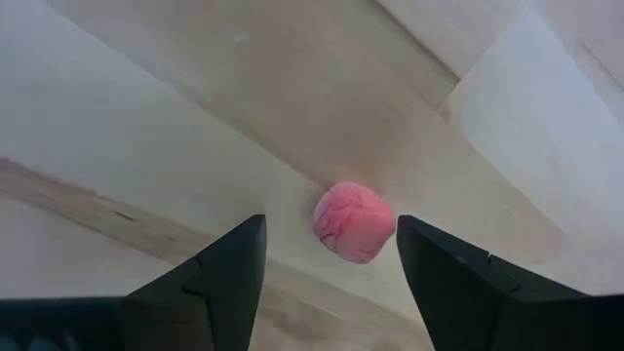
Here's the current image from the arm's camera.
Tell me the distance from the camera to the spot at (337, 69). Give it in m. 0.101 m
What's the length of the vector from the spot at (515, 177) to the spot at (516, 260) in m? 0.045 m
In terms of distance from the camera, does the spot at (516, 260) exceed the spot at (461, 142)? Yep
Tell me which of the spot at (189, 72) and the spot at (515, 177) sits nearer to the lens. The spot at (189, 72)
